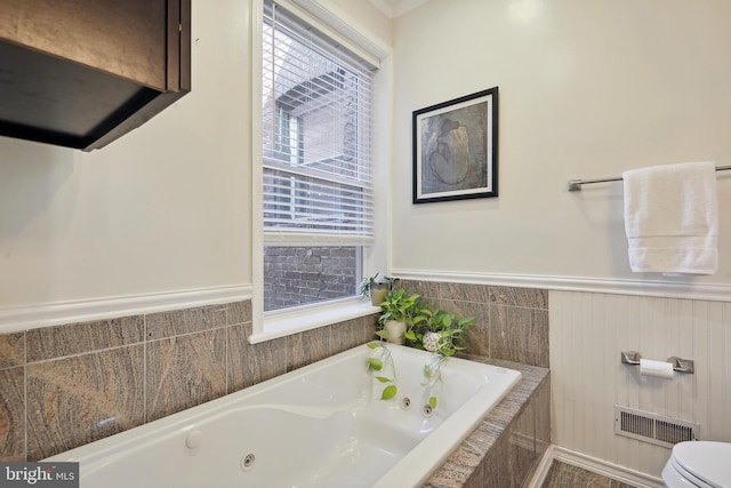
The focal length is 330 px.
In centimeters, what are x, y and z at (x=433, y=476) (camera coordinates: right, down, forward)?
(19, 65, 94)

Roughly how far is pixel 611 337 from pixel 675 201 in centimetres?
67

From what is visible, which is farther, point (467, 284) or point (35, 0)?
point (467, 284)

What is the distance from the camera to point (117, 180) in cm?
114

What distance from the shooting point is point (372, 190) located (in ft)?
7.88

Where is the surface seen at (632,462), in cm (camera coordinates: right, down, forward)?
(123, 101, 154)

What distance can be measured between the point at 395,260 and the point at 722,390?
1660 millimetres

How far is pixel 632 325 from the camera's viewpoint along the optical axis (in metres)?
1.54

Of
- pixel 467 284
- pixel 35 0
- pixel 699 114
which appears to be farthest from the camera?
pixel 467 284

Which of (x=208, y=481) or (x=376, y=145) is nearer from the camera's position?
(x=208, y=481)

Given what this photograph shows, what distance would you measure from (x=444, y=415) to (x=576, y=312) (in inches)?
33.0

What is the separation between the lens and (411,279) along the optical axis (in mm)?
2248

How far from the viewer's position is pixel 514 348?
1.86 metres

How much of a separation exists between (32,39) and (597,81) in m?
2.02

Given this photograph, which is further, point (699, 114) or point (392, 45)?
point (392, 45)

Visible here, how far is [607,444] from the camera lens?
5.26 ft

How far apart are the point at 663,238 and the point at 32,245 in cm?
224

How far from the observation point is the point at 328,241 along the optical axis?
207 centimetres

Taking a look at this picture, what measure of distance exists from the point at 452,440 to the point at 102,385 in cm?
115

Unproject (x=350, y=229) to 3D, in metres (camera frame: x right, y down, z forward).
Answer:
(-0.10, -0.10, 2.27)

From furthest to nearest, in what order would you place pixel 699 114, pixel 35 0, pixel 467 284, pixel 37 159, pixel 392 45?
pixel 392 45 → pixel 467 284 → pixel 699 114 → pixel 37 159 → pixel 35 0

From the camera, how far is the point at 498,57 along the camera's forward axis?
190 cm

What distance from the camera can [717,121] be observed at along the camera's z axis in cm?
136
